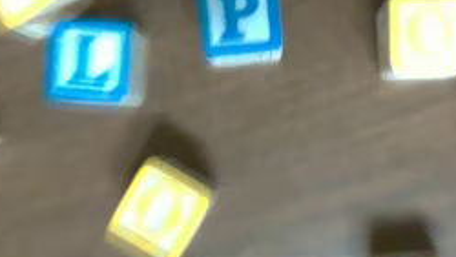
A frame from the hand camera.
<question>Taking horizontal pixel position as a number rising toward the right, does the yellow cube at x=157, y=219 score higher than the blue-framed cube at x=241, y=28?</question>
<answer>No</answer>
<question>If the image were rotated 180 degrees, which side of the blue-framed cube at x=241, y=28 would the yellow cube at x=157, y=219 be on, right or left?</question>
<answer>Right</answer>
